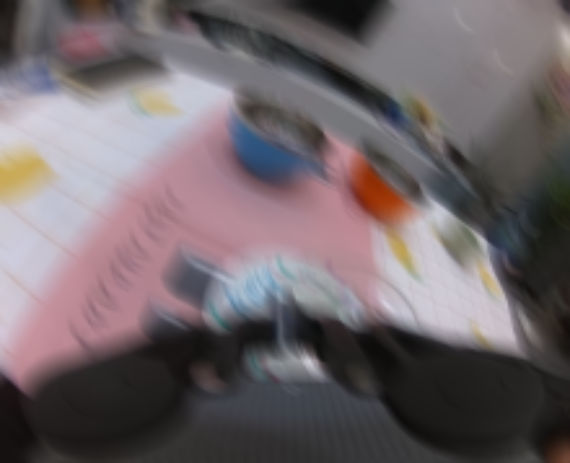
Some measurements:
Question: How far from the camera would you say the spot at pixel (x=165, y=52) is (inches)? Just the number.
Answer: 49

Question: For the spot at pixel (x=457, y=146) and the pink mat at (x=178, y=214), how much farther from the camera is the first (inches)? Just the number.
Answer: 57

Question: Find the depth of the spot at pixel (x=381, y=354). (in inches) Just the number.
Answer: 3

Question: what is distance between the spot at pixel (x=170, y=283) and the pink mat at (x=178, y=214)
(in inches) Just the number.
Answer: 3

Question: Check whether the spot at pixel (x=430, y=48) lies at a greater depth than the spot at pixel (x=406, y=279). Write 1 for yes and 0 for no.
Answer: 1

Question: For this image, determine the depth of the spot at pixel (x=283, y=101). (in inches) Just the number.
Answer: 57

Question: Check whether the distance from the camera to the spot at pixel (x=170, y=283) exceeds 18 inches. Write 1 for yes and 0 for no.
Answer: 0

